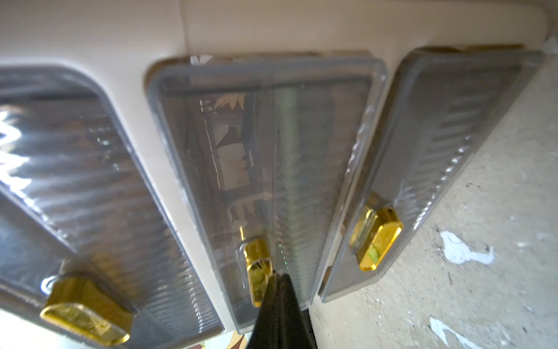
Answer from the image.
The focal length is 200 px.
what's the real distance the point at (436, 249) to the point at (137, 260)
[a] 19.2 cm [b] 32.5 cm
a
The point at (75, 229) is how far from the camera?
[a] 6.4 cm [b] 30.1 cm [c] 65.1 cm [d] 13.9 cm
a
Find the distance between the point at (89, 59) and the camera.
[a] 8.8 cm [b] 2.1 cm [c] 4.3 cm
c
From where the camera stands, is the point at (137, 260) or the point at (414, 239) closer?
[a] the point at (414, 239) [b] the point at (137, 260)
b
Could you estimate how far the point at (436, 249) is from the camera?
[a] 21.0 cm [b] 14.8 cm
b
